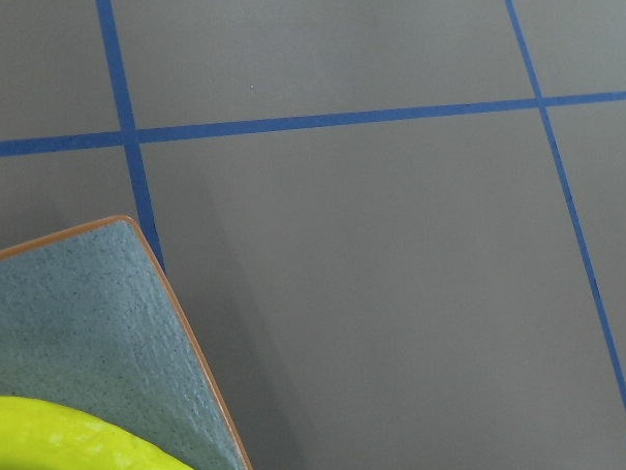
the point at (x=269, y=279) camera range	0.35 m
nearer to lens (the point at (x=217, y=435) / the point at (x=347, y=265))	The point at (x=217, y=435)
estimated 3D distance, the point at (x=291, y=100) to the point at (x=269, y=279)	0.15 m
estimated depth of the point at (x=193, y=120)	0.35 m
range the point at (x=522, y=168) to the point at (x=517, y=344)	0.17 m
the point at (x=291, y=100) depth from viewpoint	0.39 m
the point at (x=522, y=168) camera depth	0.47 m
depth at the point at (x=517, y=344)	0.43 m
